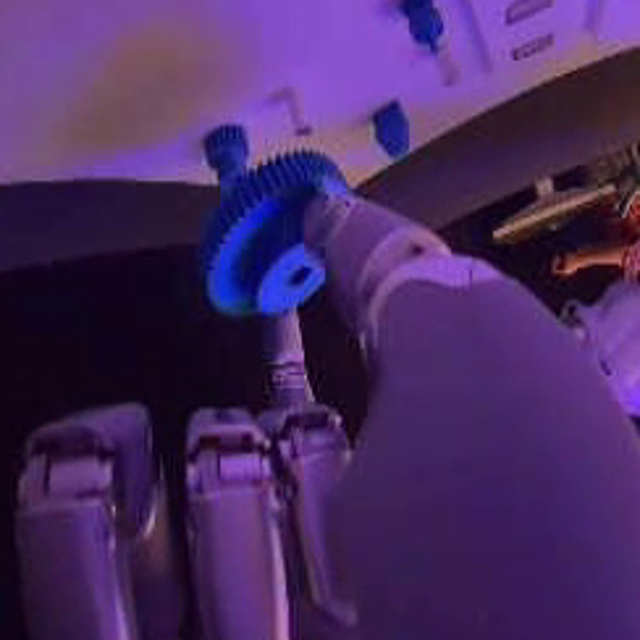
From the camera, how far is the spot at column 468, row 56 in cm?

Estimated at 16.7 cm.

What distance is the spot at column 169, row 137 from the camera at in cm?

Maybe 15.8 cm.

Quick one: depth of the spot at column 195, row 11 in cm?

Somewhere near 10.1 cm.

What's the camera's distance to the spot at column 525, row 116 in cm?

Approximately 26.0 cm.

